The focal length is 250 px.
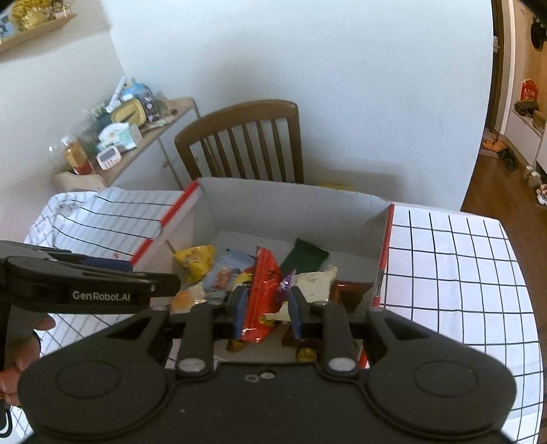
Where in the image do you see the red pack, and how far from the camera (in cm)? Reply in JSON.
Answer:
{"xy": [263, 290], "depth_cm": 25.3}

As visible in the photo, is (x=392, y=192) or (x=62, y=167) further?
(x=392, y=192)

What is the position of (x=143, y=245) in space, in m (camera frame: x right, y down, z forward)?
(-0.156, 0.016, 0.291)

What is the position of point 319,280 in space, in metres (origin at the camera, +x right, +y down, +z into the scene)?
(0.051, 0.048, 0.249)

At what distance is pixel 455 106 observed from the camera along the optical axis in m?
0.70

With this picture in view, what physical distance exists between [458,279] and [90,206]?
83.6 centimetres

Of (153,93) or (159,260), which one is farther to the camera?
(153,93)

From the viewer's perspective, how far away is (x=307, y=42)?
0.71 metres

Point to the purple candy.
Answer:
(285, 285)

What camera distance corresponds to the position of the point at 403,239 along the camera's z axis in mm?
345

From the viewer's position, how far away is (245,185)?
33.6 cm

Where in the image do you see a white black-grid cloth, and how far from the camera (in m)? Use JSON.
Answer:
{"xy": [462, 266], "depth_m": 0.288}

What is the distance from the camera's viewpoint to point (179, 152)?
80.8cm

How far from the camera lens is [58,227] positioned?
1.781 ft

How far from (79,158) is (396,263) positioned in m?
0.89

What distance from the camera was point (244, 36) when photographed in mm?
737

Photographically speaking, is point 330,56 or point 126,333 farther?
point 330,56

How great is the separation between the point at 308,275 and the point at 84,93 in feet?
3.71

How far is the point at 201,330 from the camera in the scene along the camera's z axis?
0.241 ft

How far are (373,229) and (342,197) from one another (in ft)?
0.19
